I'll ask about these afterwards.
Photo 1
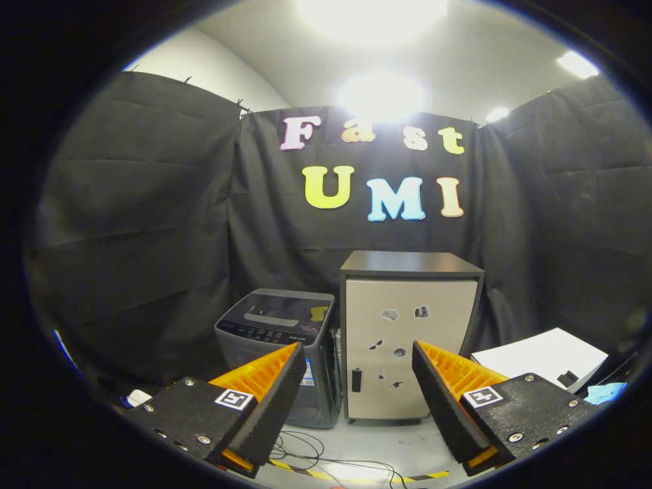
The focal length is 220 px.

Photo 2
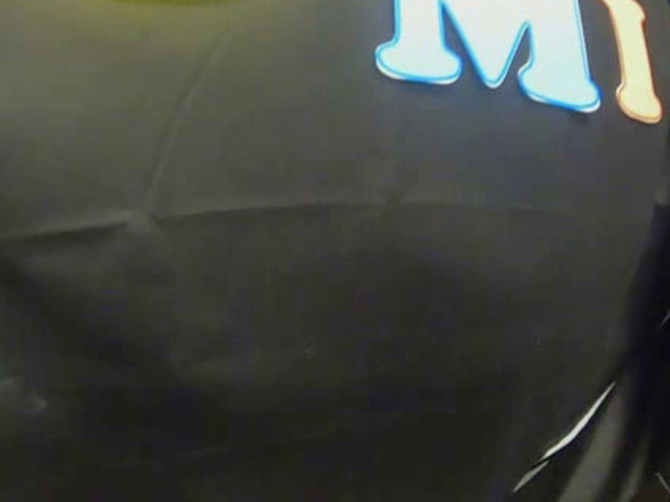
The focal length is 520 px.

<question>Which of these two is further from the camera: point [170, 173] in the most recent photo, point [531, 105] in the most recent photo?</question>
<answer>Point [531, 105] in the most recent photo.</answer>
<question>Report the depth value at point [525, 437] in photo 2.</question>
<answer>Maybe 3.0 ft.</answer>
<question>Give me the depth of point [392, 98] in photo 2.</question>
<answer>Somewhere near 2.1 ft.</answer>
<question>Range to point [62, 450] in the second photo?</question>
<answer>The depth is 1.7 ft.</answer>
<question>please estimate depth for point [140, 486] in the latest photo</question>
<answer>The camera is 1.9 ft from point [140, 486] in the latest photo.</answer>
